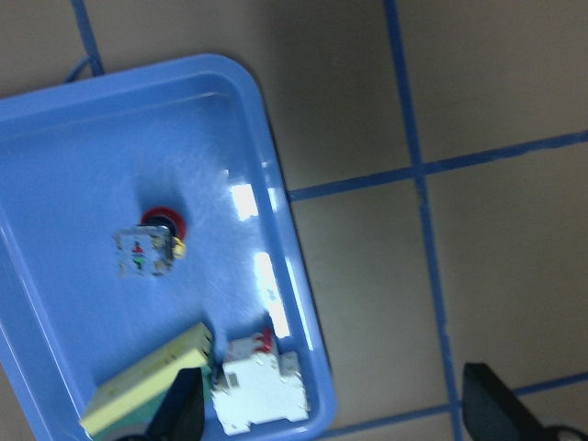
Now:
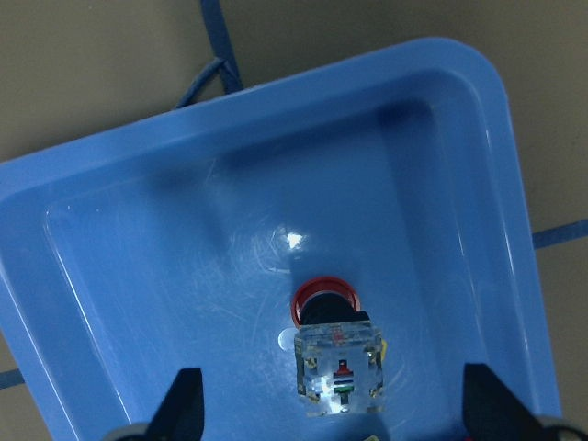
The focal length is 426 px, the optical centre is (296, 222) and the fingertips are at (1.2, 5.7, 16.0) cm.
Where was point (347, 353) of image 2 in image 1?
[139, 238]
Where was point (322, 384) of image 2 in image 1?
[126, 256]
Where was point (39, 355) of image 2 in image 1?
out of view
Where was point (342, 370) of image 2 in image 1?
[136, 248]
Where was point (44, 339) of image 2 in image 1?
out of view
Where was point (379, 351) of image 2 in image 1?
[167, 242]
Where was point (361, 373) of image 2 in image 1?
[148, 251]
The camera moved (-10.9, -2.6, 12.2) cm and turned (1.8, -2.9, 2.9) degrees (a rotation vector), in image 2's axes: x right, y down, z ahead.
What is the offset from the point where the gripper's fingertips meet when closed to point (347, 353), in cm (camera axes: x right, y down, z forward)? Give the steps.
Same point in image 1: (139, 238)
Lens distortion: small
Without the rotation = (139, 238) rotated by (-1.8, 2.9, -2.9) degrees = (164, 258)
Parallax in x = 164 - 347 = -183 px
Pixels from centre = 164 - 296 = -132 px
Depth = (focal length * move right - pixels from centre * move ahead) / parallax = (426 * (-10.9) - (-132) * 12.2) / (-183) = (-4643.4 - (-1610.4)) / (-183) = -3033 / (-183) = 16.6 cm
Right of the camera = (x - centre x) * depth / focal length = (347 - 296) * 16.6 / 426 = 2.0 cm
Down from the camera = (y - centre y) * depth / focal length = (353 - 222) * 16.6 / 426 = 5.1 cm
Offset = (right, down, depth) - fingertips = (2.0, 5.1, 16.6) - (1.2, 5.7, 16.0) = (0.8, -0.6, 0.6) cm
Between the fingers? maybe
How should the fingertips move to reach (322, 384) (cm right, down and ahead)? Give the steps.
Same point in image 1: (126, 256)
Lens distortion: small
Without the rotation = (126, 256) rotated by (-1.8, 2.9, -2.9) degrees = (152, 277)
Parallax in x = 152 - 322 = -170 px
Pixels from centre = 152 - 296 = -144 px
Depth = (focal length * move right - pixels from centre * move ahead) / parallax = (426 * (-10.9) - (-144) * 12.2) / (-170) = (-4643.4 - (-1756.8)) / (-170) = -2886.6 / (-170) = 17.0 cm
Right of the camera = (x - centre x) * depth / focal length = (322 - 296) * 17.0 / 426 = 1.0 cm
Down from the camera = (y - centre y) * depth / focal length = (384 - 222) * 17.0 / 426 = 6.5 cm
Offset = (right, down, depth) - fingertips = (1.0, 6.5, 17.0) - (1.2, 5.7, 16.0) = (-0.2, 0.8, 1.0) cm
Between the fingers? maybe
